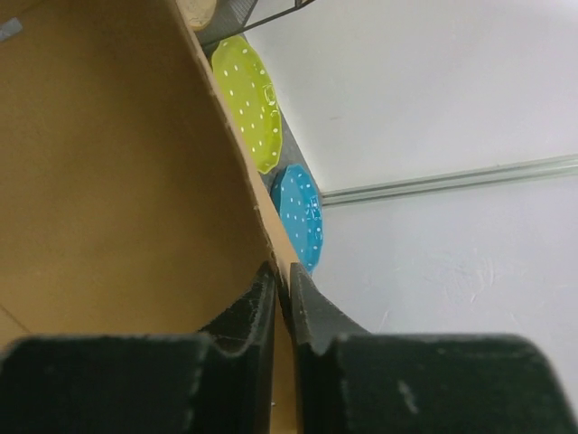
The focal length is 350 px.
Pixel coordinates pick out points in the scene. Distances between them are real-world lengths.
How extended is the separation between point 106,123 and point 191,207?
2.07 inches

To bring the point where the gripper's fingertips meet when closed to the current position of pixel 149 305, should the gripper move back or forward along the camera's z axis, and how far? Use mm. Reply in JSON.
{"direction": "forward", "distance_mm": 31}

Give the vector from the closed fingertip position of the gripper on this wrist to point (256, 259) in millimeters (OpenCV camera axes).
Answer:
(-12, -1, 17)

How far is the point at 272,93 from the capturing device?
577 mm

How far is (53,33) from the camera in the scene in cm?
14.2

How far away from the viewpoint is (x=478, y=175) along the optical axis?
72.5cm

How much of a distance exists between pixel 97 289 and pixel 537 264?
25.97 inches

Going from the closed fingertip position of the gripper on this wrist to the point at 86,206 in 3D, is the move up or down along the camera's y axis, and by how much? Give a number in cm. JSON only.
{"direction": "up", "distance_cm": 2.6}

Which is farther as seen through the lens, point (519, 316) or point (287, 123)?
point (287, 123)

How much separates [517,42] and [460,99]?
0.373 ft

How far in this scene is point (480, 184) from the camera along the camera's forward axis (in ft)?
2.381

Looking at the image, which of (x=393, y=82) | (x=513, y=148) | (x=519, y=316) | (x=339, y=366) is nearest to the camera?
(x=339, y=366)

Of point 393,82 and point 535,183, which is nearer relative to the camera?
point 393,82

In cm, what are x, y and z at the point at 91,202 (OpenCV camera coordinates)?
(-9.3, -0.7, 16.6)

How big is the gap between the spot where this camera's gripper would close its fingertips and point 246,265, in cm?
2.7

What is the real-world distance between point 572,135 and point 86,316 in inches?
31.26

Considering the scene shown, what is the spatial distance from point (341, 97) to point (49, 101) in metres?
0.570

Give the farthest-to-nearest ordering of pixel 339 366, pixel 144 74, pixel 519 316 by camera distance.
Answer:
pixel 519 316
pixel 144 74
pixel 339 366

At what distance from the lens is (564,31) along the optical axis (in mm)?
507

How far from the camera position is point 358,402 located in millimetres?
30

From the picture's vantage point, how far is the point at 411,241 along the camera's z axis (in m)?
0.708

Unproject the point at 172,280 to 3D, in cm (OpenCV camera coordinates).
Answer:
(-5.8, 3.2, 17.8)

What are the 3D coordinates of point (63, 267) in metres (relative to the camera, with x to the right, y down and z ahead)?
(-0.110, 0.024, 0.172)

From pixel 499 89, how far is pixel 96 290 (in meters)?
0.664

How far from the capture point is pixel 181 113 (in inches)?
6.09

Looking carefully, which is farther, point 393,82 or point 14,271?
point 393,82

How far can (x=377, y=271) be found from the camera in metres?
0.694
